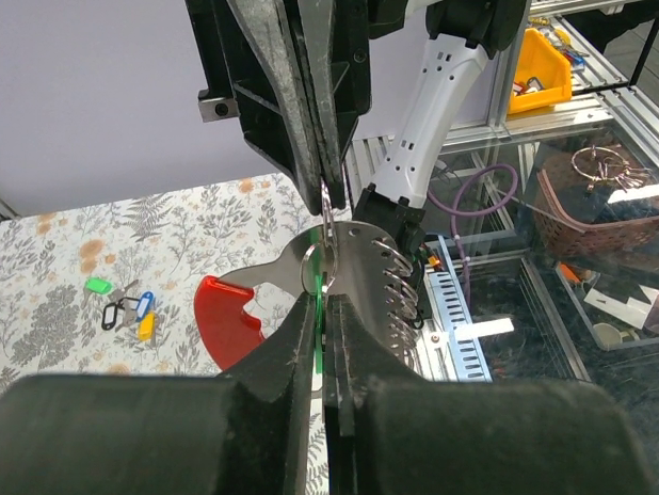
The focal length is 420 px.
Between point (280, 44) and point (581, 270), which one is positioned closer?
point (280, 44)

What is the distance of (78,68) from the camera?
67.5 centimetres

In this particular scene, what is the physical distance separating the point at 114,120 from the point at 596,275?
0.830 meters

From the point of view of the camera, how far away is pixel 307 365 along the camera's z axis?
0.271ft

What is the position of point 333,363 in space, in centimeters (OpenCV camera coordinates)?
(0.1, 2.4, 8.6)

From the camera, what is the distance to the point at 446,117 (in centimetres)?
48.1

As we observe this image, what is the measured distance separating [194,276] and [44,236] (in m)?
0.356

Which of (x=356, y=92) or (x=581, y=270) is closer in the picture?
(x=356, y=92)

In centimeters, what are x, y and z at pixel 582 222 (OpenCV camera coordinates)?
(39.1, -3.9, 63.4)

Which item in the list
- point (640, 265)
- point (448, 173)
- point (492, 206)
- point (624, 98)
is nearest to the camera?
point (640, 265)

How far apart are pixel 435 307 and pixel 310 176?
489 mm

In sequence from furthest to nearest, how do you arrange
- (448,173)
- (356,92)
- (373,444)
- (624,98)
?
(624,98), (448,173), (356,92), (373,444)

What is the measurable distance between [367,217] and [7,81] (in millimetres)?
644

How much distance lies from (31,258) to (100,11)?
45.1 centimetres

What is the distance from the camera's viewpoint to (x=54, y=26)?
62.4 cm

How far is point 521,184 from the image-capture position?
70.5 cm

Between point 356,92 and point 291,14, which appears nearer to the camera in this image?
point 291,14

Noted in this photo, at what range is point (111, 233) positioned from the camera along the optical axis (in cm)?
76.9

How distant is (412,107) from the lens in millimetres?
492

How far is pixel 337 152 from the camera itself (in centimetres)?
12.8

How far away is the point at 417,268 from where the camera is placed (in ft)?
1.973

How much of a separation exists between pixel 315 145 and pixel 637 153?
80.3 cm

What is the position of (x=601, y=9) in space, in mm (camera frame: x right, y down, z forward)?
(698, -611, 1054)
